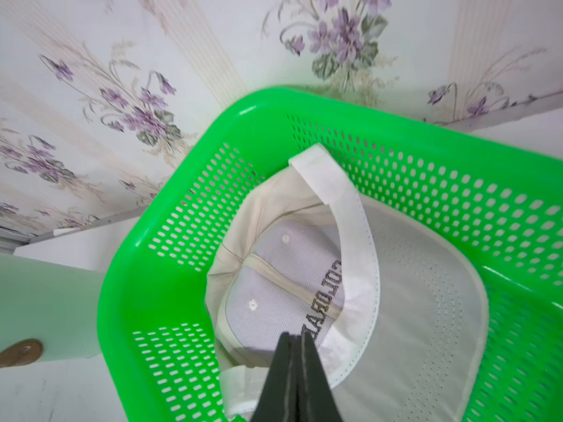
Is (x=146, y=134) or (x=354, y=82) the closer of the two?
(x=354, y=82)

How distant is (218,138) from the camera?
0.250 meters

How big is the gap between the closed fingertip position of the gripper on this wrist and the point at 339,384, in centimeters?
10.8

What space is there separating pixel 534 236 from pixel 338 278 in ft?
0.435

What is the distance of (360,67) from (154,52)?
0.635 ft

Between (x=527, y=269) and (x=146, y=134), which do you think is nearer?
(x=527, y=269)

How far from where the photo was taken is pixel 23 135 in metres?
0.314

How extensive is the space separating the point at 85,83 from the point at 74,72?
0.038ft

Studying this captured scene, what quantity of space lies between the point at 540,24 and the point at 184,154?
0.388 meters

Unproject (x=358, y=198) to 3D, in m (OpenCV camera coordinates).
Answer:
(0.064, -0.010, 0.194)

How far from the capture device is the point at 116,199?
43.2 centimetres

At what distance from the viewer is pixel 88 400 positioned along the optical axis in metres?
0.309

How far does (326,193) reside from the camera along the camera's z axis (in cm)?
20.5

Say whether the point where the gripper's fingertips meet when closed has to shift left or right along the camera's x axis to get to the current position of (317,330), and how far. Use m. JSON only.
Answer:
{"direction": "right", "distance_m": 0.024}

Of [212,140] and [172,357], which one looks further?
[212,140]

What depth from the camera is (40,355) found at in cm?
27.3

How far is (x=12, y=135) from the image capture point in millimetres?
315

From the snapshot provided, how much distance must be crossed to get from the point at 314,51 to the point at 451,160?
5.88 inches

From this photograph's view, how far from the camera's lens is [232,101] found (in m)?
0.262

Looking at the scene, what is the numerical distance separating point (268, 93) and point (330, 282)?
0.178m

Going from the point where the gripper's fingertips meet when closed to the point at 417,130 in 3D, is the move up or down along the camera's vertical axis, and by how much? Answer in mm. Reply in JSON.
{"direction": "up", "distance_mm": 102}

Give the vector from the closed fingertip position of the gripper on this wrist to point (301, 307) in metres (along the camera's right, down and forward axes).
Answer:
(0.012, 0.025, 0.101)

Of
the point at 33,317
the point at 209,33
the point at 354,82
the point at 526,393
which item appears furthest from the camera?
the point at 33,317

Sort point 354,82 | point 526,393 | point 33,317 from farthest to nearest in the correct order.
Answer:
point 33,317, point 354,82, point 526,393

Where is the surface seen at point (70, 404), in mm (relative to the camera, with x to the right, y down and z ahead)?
(-272, 233, 319)

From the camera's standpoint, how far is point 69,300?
287 mm

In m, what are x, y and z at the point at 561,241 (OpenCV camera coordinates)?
(0.169, 0.017, 0.135)
